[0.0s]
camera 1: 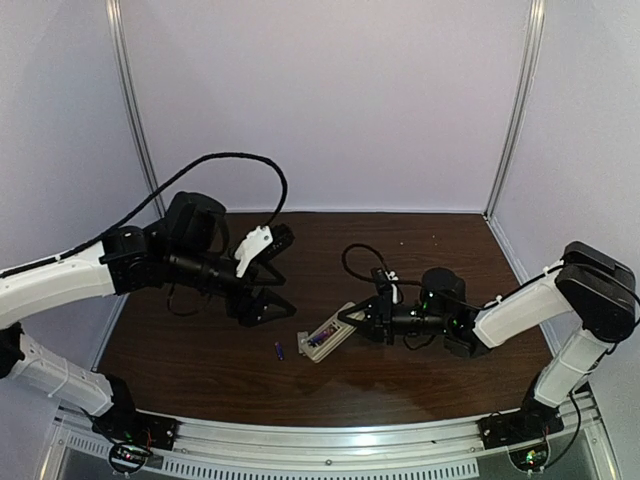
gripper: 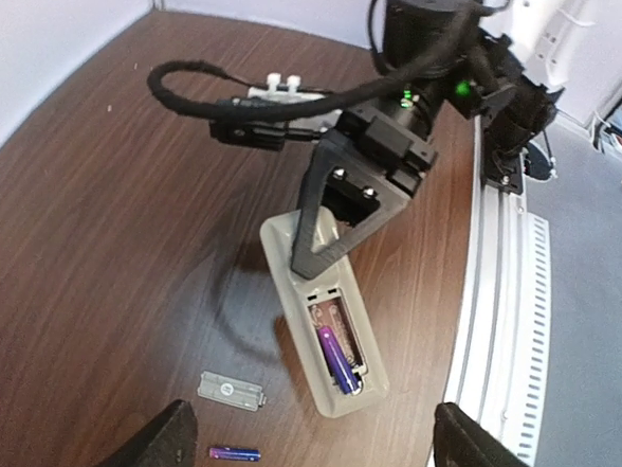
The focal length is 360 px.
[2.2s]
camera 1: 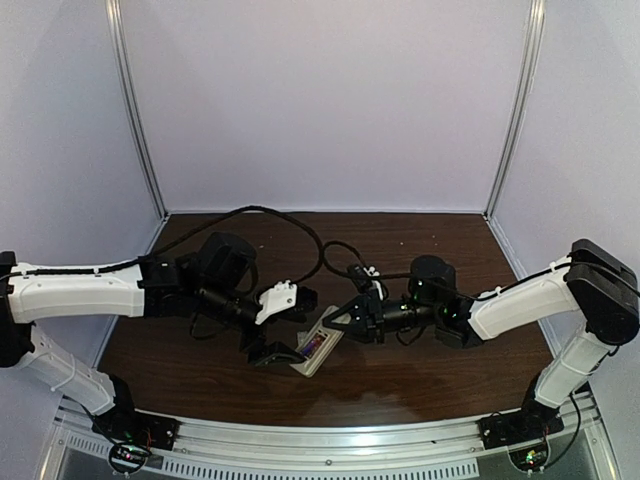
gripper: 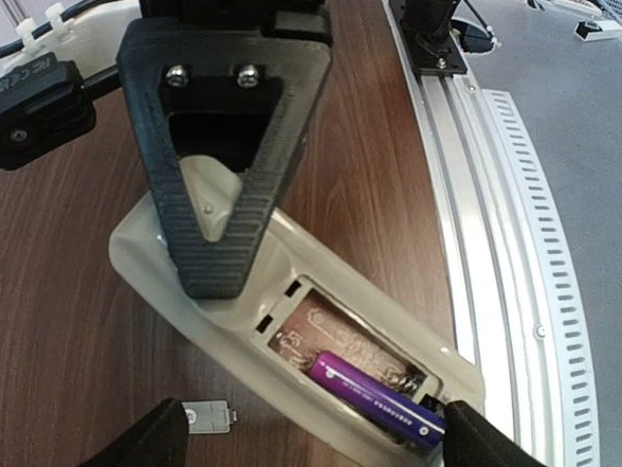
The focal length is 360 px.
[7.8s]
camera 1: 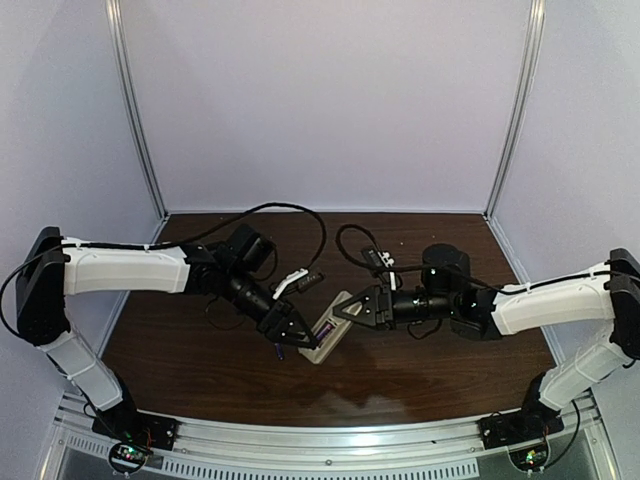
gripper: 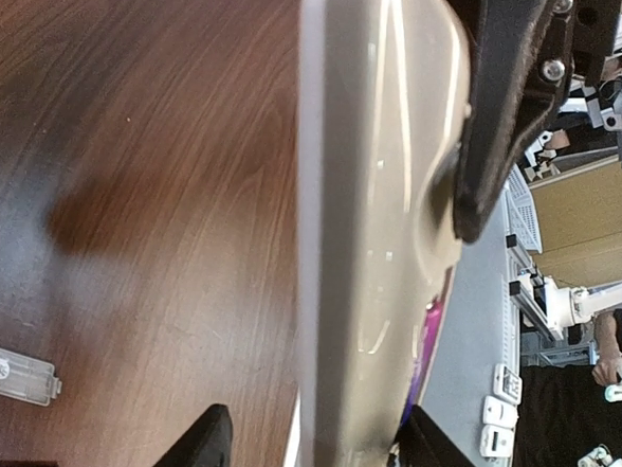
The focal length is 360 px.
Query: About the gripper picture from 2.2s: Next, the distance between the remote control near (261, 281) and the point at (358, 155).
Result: 254 mm
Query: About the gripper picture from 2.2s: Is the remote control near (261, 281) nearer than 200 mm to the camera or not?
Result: yes
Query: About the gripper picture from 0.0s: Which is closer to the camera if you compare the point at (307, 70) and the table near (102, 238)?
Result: the table near (102, 238)
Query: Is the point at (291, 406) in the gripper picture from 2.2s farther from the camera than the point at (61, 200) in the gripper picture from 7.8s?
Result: no
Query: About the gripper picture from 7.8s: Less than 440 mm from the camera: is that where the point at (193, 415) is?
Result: yes
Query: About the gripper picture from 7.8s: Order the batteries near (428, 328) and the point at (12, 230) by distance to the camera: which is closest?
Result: the batteries near (428, 328)
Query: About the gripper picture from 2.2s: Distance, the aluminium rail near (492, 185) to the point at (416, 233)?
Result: 97 mm
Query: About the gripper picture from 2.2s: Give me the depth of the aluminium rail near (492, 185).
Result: 307 mm
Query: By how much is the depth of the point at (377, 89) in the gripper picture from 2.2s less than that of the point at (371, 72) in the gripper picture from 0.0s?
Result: 187 mm
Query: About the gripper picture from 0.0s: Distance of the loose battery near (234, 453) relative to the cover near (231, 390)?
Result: 59 mm
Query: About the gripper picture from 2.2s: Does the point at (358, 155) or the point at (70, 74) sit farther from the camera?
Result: the point at (358, 155)
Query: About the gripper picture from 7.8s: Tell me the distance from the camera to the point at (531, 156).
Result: 1150 mm
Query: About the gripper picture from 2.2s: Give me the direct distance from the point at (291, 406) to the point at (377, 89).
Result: 356 mm
